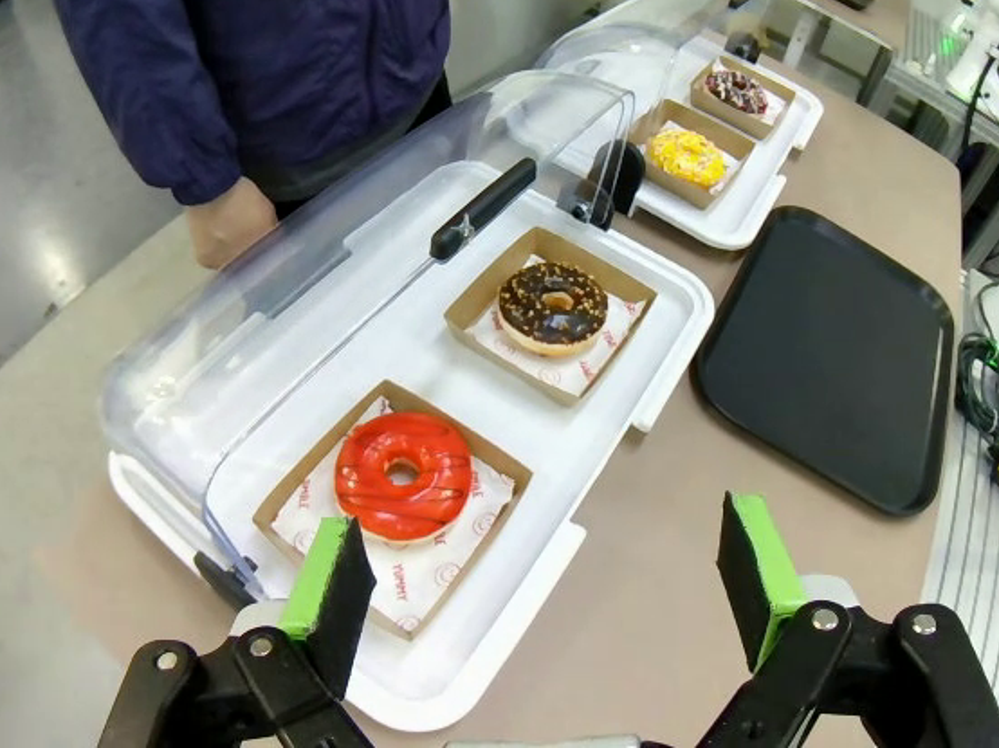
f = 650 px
To centre the black tray at pixel (824,355) in a zoomed-in view, which direction should the image itself be dragged, right or left?
Left
Does the black tray at pixel (824,355) appear somewhere other than right of the photo's centre?
No
